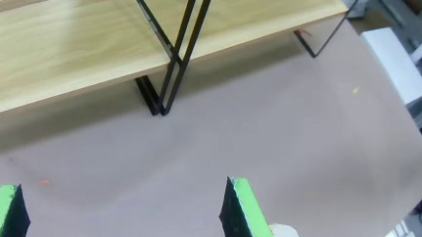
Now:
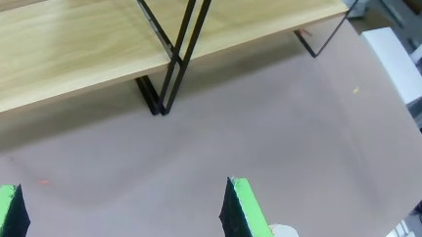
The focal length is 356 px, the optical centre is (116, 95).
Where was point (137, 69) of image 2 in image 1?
[137, 68]
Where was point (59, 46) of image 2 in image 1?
[59, 46]
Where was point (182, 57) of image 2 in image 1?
[182, 57]
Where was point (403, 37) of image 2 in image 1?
[403, 37]
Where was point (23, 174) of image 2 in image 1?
[24, 175]
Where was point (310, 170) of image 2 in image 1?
[310, 170]
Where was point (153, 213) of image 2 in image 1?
[153, 212]
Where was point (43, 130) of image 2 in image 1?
[43, 130]
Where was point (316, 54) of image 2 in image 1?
[316, 54]
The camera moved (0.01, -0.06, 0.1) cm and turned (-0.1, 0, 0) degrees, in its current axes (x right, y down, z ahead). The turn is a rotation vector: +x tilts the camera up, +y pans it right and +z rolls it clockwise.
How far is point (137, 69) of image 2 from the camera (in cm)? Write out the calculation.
Match in image 1: (137, 68)
Lens distortion: small
Without the rotation = (137, 68) rotated by (0.1, 0, 0) degrees = (137, 67)
Disparity in y = 67 − 69 = -2 px, too small to triangulate
Depth by eye ≈ 48.7 cm
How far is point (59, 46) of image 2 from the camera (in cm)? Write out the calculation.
Match in image 1: (59, 46)
Lens distortion: small
Without the rotation = (59, 46) rotated by (0.1, 0, 0) degrees = (59, 45)
Disparity in y = 45 − 46 = -1 px, too small to triangulate
Depth by eye ≈ 49.8 cm
